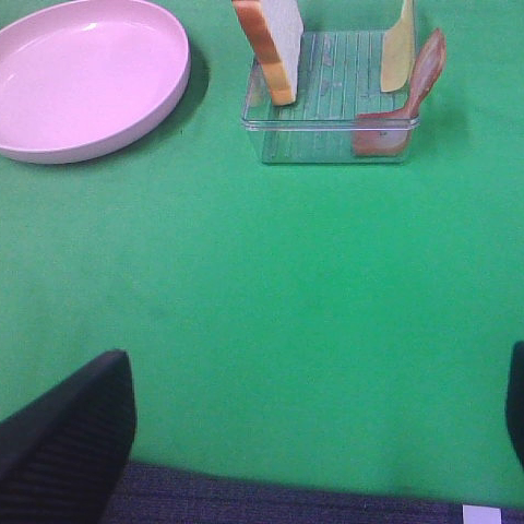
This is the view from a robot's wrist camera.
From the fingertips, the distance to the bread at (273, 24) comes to 36 cm.
